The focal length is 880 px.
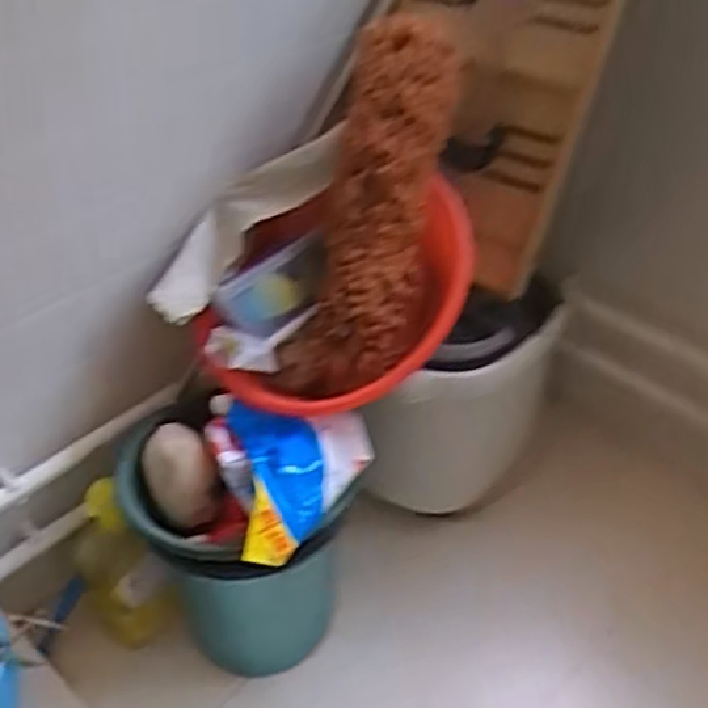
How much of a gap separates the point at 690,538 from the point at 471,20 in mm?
726

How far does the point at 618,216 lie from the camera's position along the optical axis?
1208 millimetres

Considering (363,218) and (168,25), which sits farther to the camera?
(363,218)

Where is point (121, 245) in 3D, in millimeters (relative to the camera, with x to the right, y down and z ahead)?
(-259, -120, 984)

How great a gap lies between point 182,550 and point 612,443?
2.032 feet

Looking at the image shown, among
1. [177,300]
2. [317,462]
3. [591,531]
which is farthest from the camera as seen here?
[591,531]

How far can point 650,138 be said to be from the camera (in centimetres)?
112.2

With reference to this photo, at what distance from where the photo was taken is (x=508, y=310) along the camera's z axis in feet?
3.51

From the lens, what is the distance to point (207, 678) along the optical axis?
42.84 inches

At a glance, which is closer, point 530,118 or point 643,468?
point 530,118

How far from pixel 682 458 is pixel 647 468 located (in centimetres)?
4.8

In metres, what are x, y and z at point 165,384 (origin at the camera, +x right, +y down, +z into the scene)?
(-0.238, 0.039, 1.120)

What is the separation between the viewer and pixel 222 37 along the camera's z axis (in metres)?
0.76

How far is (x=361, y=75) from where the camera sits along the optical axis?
85.7 centimetres

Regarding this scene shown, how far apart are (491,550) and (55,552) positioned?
1.846ft

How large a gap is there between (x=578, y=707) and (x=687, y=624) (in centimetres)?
17.7

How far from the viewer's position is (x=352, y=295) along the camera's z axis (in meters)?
0.93

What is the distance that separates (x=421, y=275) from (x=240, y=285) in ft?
0.64

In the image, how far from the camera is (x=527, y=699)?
1.14 m

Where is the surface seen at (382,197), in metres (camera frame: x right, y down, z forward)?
(0.028, -0.158, 0.890)

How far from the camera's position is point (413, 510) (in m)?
1.19

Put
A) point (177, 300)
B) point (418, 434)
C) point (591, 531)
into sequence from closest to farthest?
point (177, 300), point (418, 434), point (591, 531)

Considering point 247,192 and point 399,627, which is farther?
point 399,627
